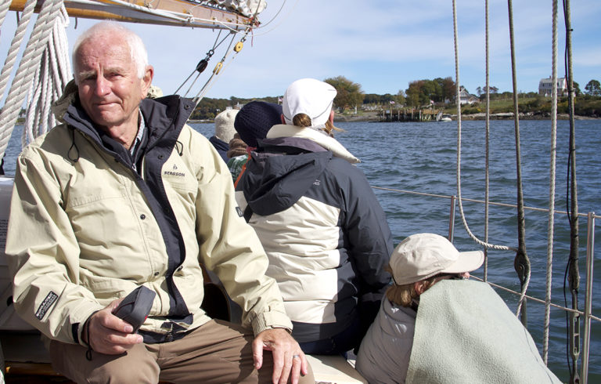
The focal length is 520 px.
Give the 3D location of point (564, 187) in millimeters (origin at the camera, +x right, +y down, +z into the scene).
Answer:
(7908, -129, 15672)

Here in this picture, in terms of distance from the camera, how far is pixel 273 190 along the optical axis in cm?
217

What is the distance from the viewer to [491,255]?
7953 millimetres

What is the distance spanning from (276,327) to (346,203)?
2.07 feet

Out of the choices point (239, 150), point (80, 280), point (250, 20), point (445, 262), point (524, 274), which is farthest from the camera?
point (250, 20)

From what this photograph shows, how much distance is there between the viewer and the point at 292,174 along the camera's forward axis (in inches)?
85.5

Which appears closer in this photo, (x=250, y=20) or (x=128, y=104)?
(x=128, y=104)

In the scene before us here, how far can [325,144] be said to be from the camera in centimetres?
229

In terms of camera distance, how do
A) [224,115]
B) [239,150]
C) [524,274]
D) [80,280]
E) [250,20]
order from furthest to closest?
[250,20] → [224,115] → [239,150] → [524,274] → [80,280]

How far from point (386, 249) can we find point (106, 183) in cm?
118

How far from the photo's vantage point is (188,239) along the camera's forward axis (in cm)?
186

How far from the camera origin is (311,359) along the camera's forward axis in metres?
2.23

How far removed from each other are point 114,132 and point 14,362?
89 centimetres

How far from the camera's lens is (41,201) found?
1628 mm

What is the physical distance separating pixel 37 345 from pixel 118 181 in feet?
2.54

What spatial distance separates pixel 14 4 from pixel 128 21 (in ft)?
6.99

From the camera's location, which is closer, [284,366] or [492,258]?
[284,366]

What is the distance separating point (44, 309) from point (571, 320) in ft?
7.67

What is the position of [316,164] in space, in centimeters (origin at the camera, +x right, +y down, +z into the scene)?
(7, -11, 217)

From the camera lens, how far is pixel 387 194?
40.5 feet

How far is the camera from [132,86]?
183 centimetres

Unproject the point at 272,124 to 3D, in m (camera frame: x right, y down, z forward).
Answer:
(-0.16, -0.39, 3.00)

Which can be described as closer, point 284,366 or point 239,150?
point 284,366
